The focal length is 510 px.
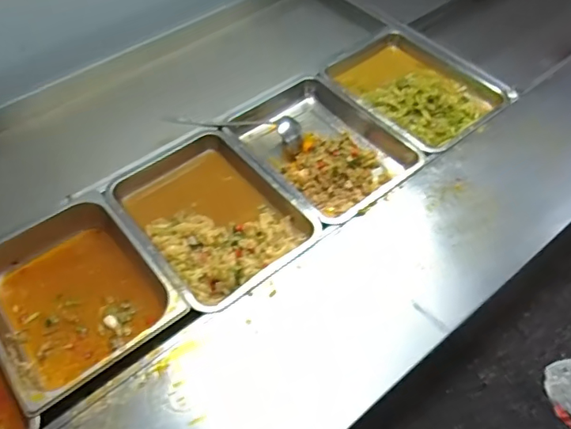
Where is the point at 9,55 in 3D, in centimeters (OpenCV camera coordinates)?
(-90.1, -51.7, 167.5)

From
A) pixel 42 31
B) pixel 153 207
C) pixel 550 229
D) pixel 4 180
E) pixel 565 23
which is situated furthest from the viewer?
pixel 42 31

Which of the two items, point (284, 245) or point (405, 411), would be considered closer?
point (284, 245)

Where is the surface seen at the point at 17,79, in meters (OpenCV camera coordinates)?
(-0.891, -0.449, 1.711)

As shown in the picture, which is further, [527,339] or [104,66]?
[527,339]

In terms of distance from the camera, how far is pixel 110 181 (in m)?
0.945

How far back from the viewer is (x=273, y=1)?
4.451ft

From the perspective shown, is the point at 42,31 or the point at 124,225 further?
the point at 42,31

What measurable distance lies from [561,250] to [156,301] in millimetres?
1339

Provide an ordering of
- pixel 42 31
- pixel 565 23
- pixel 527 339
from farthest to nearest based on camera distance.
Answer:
pixel 42 31
pixel 527 339
pixel 565 23

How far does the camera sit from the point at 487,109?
3.438 ft

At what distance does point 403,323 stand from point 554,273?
1.072 meters

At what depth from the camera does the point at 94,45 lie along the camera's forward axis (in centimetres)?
186.4

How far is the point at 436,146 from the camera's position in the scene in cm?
97.6

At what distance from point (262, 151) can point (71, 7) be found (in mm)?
1179

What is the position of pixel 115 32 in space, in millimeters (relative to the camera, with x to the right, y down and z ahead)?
(-628, -672, 1895)

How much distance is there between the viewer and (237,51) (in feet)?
4.360

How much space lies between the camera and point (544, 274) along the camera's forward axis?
161.5 cm

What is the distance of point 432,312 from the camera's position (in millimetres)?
776

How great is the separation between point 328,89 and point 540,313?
3.300 ft

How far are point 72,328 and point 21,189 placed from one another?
1.655 feet

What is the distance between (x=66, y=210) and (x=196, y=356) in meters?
0.384

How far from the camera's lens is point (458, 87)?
1.099 metres
